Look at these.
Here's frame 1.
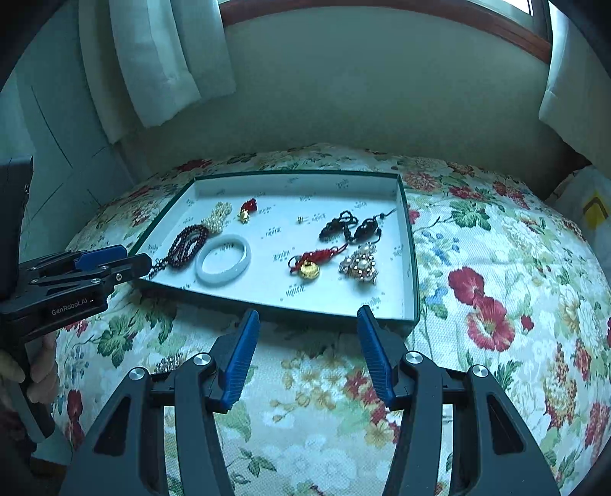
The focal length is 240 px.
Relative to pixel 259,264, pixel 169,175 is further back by 27.1 cm.
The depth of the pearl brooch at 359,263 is 21.4 cm.
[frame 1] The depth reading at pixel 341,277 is 22.8 cm.
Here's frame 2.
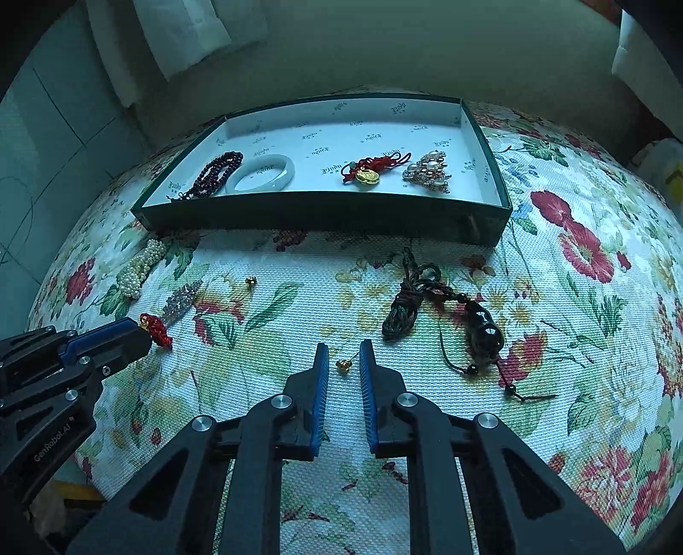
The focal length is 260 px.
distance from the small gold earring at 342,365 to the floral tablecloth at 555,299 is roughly 13.9 cm
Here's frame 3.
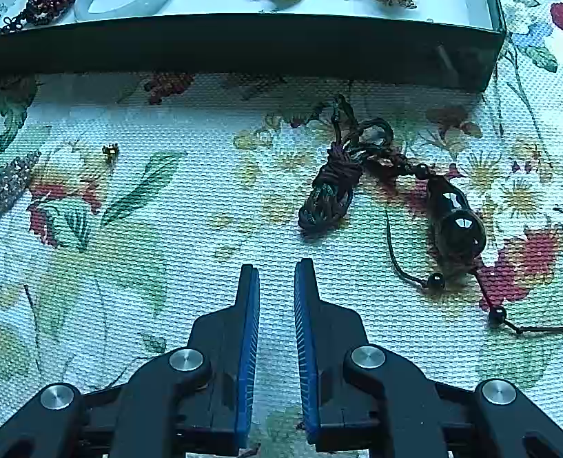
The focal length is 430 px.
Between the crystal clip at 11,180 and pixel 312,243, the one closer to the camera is pixel 312,243.
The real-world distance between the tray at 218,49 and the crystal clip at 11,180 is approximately 11.5 cm.
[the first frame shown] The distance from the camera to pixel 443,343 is 16.9 cm.
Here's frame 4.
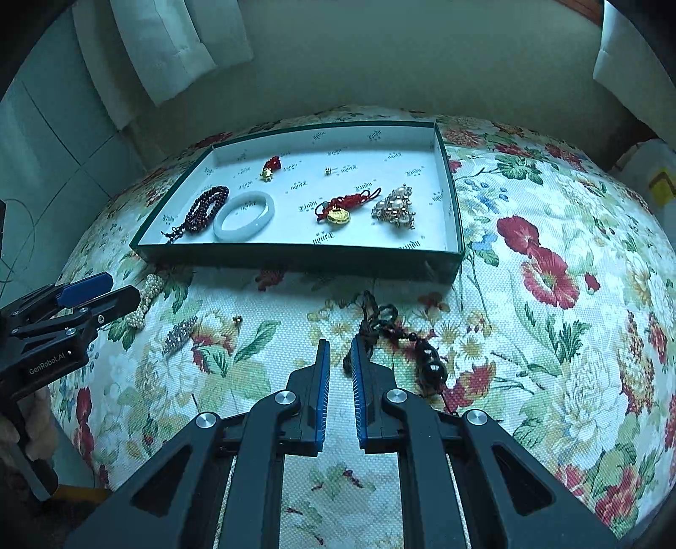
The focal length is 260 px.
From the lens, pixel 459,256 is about 14.9 cm away.
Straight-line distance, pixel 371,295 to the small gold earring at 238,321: 10.2 cm.
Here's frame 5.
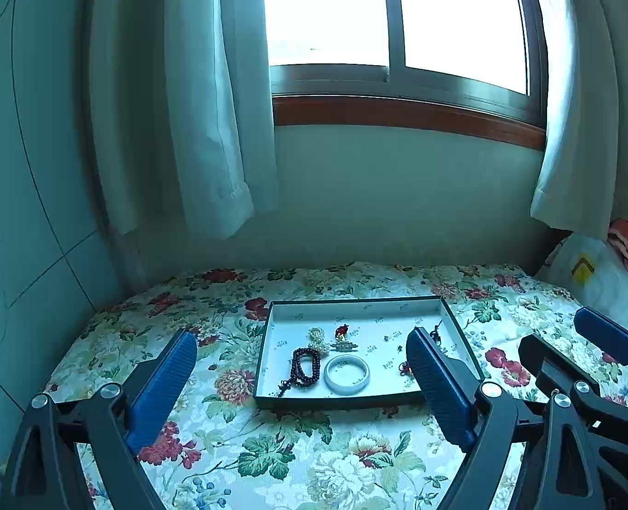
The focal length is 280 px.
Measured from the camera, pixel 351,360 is 42.7 cm away.
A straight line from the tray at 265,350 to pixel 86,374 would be 35.0 cm long.
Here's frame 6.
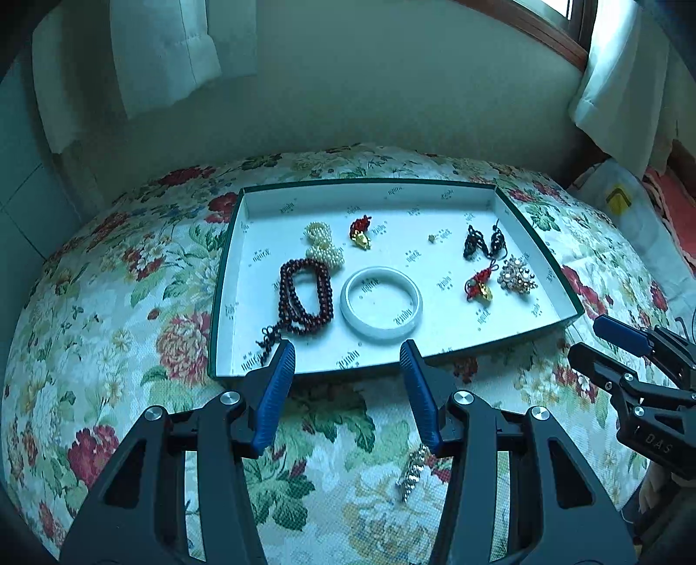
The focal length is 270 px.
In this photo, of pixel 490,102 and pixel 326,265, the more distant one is pixel 490,102.
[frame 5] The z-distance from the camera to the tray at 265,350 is 42.8 cm.
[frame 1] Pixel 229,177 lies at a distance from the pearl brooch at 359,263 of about 25.3 cm.
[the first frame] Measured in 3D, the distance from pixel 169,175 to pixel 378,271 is 57.9 cm.
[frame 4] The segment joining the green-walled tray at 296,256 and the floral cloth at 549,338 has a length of 19.7 cm.
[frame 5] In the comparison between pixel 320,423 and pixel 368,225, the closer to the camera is pixel 320,423.
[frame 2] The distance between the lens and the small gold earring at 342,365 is 12.5 cm.
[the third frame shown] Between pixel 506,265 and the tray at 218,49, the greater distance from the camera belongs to the tray at 218,49.
